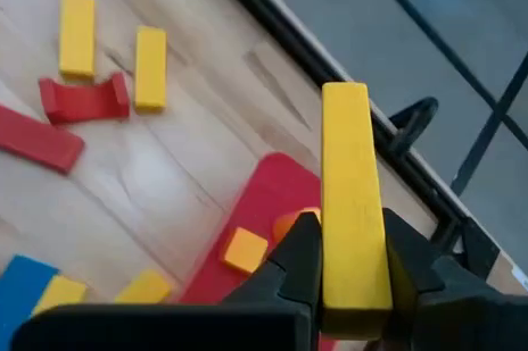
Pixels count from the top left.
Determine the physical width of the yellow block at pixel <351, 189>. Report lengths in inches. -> Looks like 0.6 inches.
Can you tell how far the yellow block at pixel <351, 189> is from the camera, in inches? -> 3.6 inches or so.
